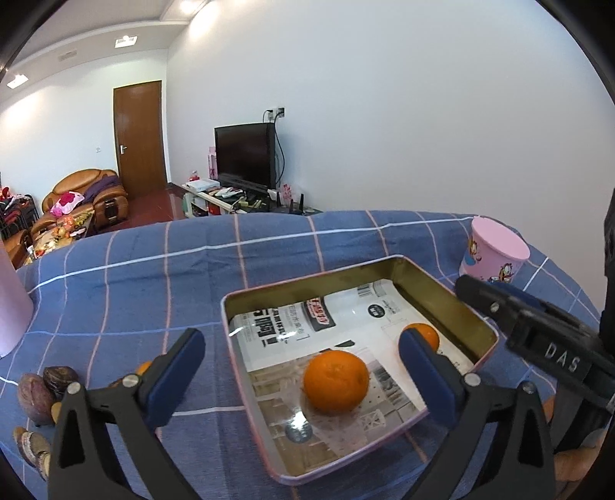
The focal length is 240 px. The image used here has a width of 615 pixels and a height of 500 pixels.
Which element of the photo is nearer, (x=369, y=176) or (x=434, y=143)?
(x=434, y=143)

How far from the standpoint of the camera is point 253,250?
0.858 ft

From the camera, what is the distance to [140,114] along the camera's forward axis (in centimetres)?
263.9

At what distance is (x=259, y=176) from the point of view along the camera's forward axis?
1.514 m

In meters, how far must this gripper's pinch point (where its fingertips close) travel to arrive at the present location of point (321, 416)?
0.078

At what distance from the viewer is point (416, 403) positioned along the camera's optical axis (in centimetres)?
14.5

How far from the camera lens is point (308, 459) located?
114mm

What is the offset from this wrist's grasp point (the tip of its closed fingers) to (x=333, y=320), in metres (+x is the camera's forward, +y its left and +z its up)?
(0.095, -0.032, -0.021)

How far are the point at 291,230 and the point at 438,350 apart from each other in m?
0.208

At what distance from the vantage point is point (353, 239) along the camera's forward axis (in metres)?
0.285

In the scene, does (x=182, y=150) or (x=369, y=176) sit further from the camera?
(x=182, y=150)

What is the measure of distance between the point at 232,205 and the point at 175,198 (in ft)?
7.762

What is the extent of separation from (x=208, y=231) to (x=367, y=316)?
0.664 ft

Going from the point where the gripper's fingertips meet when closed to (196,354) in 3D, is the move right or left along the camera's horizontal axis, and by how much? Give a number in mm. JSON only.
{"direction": "left", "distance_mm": 47}

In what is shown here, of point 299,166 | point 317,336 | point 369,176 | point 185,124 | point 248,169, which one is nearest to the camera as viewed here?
point 317,336

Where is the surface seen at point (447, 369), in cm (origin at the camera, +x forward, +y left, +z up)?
(6.8, -5.4, -3.9)

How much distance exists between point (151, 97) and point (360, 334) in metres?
4.543

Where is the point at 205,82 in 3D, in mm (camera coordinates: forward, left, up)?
(1843, 1041, 1970)

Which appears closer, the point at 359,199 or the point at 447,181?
the point at 447,181

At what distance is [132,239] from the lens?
0.794 ft

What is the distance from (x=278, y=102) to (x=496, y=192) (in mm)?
1405

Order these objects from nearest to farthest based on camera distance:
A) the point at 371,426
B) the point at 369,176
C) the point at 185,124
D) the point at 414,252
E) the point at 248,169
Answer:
the point at 371,426, the point at 414,252, the point at 369,176, the point at 248,169, the point at 185,124

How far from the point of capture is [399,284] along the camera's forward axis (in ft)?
0.877

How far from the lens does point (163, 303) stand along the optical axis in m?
0.224

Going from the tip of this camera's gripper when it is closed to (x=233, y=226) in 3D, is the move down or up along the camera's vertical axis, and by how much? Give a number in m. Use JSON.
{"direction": "up", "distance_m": 0.078}

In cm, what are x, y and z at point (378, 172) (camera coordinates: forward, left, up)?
(106.9, -38.5, 44.9)
